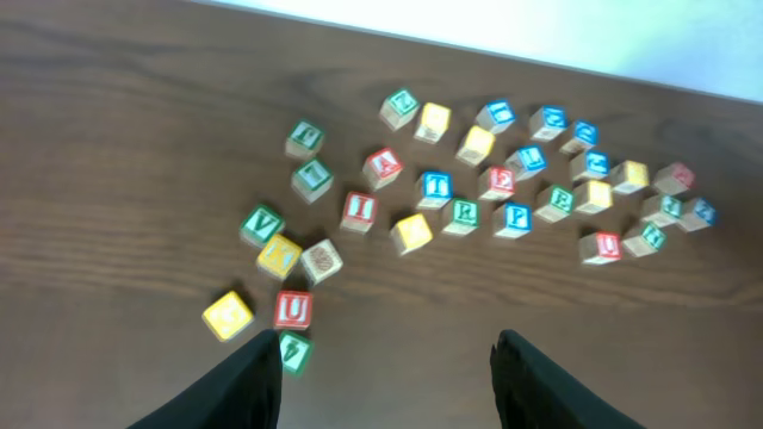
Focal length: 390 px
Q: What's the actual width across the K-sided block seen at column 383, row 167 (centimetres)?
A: Close to 4.0 centimetres.
